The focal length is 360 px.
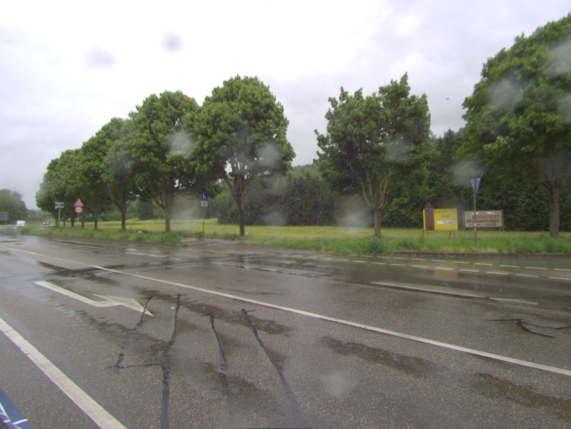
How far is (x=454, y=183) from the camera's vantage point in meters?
43.8

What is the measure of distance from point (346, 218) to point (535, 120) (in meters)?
36.9

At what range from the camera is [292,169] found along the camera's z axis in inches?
970

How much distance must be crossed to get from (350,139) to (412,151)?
381 centimetres

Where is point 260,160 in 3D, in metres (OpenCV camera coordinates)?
(-1.88, -3.88, 26.33)

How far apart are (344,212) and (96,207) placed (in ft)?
111

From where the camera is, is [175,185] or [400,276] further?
[175,185]

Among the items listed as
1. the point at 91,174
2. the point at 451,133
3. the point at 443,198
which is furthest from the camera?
the point at 451,133

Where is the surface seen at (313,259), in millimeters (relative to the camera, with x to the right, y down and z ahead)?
(1336, 2045, 16977)

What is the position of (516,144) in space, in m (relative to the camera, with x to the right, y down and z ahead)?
(11.44, -3.35, 18.09)

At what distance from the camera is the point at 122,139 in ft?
98.1

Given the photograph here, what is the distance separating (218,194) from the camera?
32418 millimetres

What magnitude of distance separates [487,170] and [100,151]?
33846mm

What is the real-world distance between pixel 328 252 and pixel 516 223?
99.5 ft

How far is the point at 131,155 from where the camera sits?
27.8 metres

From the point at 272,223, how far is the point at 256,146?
4214 cm

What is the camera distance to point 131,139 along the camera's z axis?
27.9 m

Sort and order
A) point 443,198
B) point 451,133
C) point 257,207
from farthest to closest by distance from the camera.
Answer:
point 257,207
point 451,133
point 443,198

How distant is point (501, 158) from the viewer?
65.5ft

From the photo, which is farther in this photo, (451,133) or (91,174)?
(451,133)

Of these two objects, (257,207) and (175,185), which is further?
(257,207)

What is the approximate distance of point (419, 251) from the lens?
15056mm

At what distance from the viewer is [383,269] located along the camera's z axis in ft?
50.3
